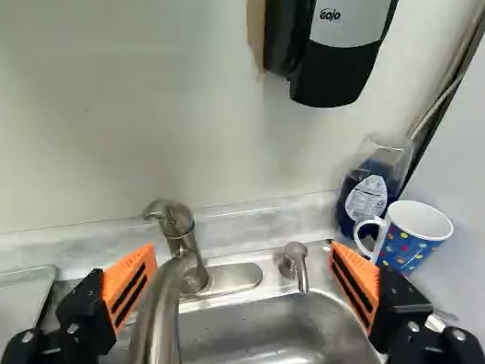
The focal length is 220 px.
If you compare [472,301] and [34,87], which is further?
[472,301]

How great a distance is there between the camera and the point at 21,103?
0.28 metres

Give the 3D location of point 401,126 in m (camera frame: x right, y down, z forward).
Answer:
(0.294, -0.102, 0.414)

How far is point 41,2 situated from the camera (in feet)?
0.77

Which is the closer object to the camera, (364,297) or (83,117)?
(364,297)

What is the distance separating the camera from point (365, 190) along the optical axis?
0.39m

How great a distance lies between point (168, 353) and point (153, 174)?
27.9 centimetres

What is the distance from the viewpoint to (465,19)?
0.32 metres

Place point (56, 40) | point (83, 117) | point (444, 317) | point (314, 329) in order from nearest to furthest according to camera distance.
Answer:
point (56, 40)
point (83, 117)
point (444, 317)
point (314, 329)

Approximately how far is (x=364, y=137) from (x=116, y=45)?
0.41 meters

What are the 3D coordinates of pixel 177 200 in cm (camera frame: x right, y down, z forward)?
(-12.7, 3.7, 41.9)

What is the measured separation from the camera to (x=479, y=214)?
0.987 feet

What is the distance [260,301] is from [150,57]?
1.362ft

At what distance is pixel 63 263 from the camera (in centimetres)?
41.2

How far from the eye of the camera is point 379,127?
408 mm

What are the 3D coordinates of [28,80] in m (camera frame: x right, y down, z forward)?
(-0.264, -0.125, 0.269)

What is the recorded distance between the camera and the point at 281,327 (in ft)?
1.40

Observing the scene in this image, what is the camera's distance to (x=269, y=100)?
346 millimetres

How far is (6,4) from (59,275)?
1.411 ft

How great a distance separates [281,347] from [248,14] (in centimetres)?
60.0

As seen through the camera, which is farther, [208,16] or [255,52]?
[255,52]

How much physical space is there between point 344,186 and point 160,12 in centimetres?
39.6

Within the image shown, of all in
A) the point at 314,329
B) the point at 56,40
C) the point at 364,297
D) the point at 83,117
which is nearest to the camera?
the point at 364,297
